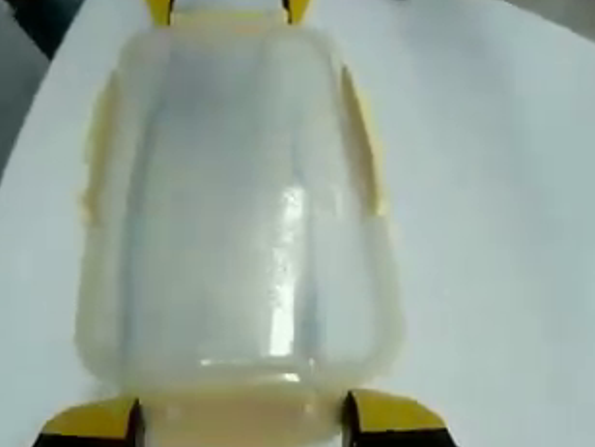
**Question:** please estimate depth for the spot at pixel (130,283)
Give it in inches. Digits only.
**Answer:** 6.9

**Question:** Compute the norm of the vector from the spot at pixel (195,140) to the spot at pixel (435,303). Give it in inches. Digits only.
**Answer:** 7.0

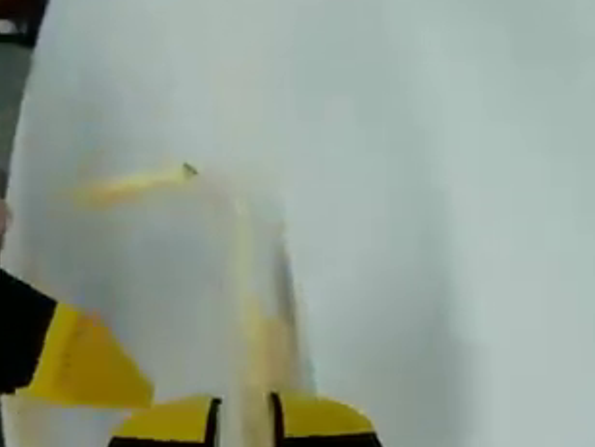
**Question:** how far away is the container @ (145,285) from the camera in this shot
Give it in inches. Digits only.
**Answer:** 8.7

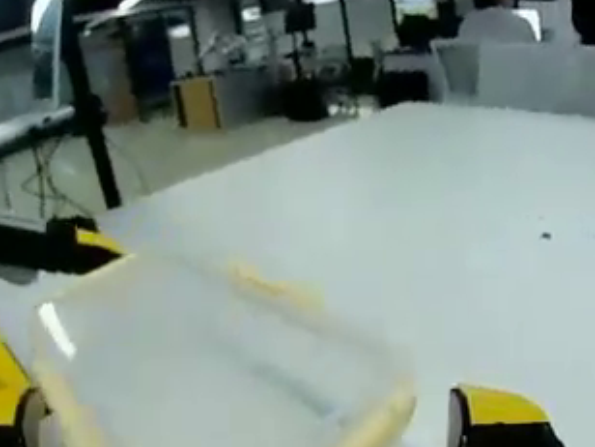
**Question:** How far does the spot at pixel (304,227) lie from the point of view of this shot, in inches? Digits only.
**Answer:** 16.6

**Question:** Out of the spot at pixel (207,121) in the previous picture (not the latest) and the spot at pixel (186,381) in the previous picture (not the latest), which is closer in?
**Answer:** spot at pixel (186,381) in the previous picture (not the latest)

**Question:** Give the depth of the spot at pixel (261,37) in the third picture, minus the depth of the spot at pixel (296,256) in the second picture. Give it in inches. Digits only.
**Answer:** 184.7

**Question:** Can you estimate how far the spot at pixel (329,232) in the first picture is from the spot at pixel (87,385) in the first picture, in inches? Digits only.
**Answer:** 6.1

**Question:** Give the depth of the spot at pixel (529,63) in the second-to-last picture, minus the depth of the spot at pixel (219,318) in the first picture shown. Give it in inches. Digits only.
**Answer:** 1.5

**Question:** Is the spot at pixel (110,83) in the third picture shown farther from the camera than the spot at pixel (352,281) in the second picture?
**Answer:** yes

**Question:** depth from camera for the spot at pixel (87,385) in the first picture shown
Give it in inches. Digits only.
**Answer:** 7.4

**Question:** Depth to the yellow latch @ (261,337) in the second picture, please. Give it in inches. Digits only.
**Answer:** 8.0

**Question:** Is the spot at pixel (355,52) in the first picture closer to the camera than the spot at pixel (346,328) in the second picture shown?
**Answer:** no

